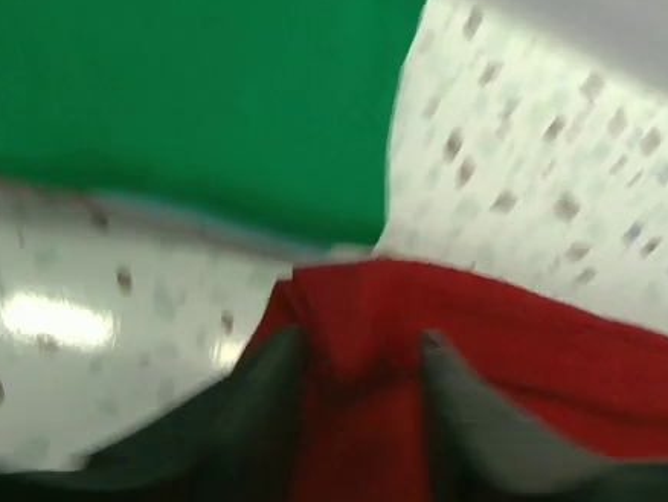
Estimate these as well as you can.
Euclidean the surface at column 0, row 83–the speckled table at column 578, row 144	42.7 centimetres
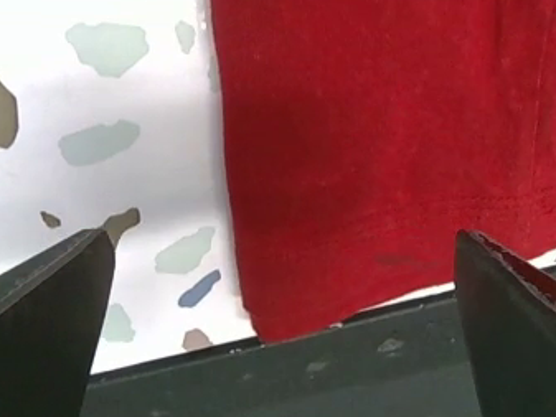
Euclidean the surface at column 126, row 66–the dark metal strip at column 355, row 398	14.4 centimetres
